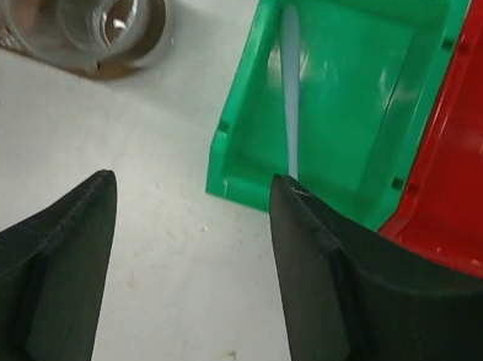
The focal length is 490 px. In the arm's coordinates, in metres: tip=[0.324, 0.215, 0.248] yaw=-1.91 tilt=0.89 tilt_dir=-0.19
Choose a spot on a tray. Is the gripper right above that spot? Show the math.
Tray: at (381, 26)
Spot straight below the gripper: (249, 147)
Error right in the image ≈ 0.099 m
Error up in the image ≈ 0.093 m
Image right, in the arm's axes = (cos(yaw), sin(yaw)) = (cos(-1.91), sin(-1.91)) = (-0.333, -0.943)
Image up, in the arm's axes = (-sin(yaw), cos(yaw)) = (0.943, -0.333)
Move = error right × image right + error up × image up = 0.099 × (-0.333, -0.943) + 0.093 × (0.943, -0.333) = (0.055, -0.124) m
New position = tip + move = (0.324, 0.215) + (0.055, -0.124) = (0.379, 0.091) m
Distance to move = √(0.055² + (-0.124)²) = 0.136 m
Lined up (within 0.02 m)? 0.136 ≥ 0.02, so no
